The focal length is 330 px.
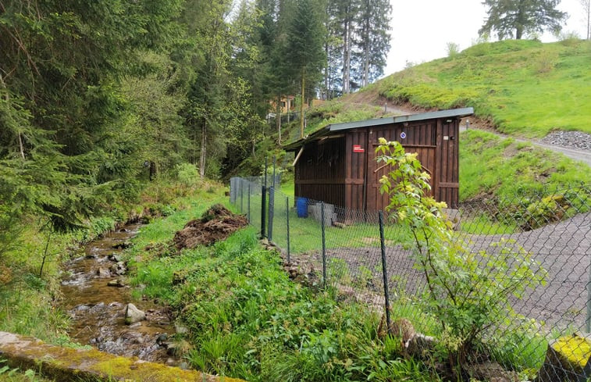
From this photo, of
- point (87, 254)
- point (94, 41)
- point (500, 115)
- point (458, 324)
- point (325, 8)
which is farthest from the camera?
point (325, 8)

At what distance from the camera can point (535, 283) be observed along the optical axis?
2.53 metres

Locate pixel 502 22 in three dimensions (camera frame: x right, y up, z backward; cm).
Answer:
(2664, 2172, -4266)

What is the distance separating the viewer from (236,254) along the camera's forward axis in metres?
7.52

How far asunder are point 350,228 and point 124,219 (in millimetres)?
11469

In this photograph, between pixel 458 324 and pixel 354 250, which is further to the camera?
pixel 354 250

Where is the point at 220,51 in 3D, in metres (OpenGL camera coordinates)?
(-5.87, 10.89, -25.95)

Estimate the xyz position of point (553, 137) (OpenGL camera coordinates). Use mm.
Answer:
(12726, 2653, -16312)

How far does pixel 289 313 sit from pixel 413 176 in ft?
8.58

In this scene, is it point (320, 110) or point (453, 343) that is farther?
point (320, 110)

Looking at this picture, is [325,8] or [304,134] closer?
[304,134]

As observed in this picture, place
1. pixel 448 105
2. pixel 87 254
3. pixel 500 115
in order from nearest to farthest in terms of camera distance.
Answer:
pixel 87 254 → pixel 500 115 → pixel 448 105

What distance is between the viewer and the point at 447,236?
2627 millimetres

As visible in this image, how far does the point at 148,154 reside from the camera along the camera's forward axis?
17.5 metres

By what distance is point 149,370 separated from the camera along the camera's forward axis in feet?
8.96

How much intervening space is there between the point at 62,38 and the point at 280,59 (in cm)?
2950

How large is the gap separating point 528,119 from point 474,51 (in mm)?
27666

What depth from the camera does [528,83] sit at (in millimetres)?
28500

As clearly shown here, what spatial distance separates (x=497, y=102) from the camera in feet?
76.7

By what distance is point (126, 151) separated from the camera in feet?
23.1

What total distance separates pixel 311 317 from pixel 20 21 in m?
5.67

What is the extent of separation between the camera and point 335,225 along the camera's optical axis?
980 centimetres

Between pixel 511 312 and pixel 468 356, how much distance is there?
53cm
